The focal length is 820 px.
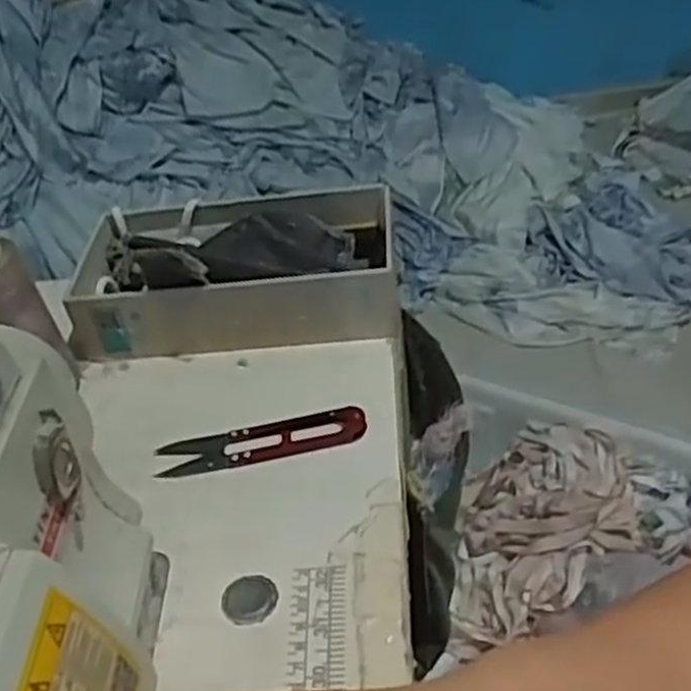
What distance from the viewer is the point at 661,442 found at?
100.3 centimetres

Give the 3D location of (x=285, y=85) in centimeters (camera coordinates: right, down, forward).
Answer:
(-13.9, -60.8, 195.2)

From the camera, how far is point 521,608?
33.48 inches

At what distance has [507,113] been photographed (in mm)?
2066

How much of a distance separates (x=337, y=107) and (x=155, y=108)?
1.390 feet

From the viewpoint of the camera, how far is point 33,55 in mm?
1771

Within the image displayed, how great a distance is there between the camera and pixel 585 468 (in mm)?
987

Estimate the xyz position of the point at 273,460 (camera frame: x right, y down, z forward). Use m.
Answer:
(-0.040, 0.064, 0.452)

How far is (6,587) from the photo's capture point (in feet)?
0.89

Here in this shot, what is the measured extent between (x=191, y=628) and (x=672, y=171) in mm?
1982

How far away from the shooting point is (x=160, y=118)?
6.158ft

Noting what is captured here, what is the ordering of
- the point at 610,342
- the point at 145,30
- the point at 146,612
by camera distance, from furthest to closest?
the point at 145,30 > the point at 610,342 > the point at 146,612

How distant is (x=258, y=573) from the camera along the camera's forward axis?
15.54 inches

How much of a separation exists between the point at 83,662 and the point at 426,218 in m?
1.70

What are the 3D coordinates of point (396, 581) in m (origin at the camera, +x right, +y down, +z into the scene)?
(0.024, 0.112, 0.382)

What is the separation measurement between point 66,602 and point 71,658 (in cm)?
2.0

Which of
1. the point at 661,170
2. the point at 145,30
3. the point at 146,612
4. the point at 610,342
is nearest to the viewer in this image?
the point at 146,612

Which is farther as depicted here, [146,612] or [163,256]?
[163,256]

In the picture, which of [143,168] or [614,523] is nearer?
[614,523]

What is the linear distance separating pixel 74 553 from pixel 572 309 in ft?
4.97

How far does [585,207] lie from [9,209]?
129.7 cm

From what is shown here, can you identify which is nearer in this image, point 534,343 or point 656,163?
point 534,343

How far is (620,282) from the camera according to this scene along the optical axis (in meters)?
1.77
